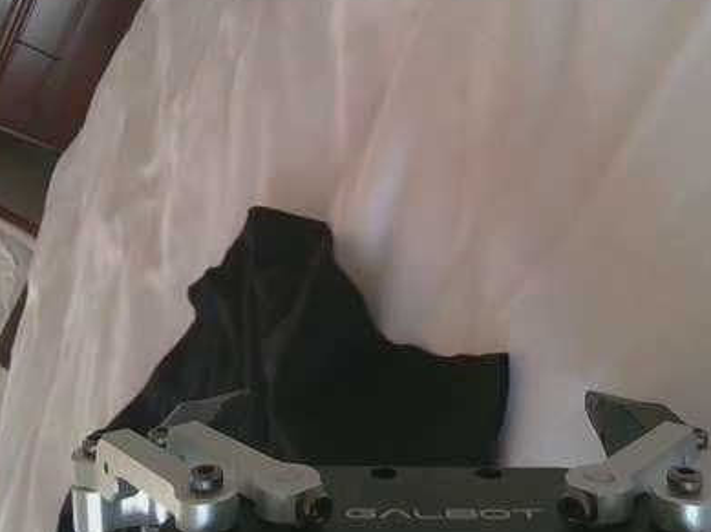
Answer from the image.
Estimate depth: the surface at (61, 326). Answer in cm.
93.2 cm

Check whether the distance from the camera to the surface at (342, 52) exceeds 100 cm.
no

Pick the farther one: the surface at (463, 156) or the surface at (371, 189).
the surface at (371, 189)

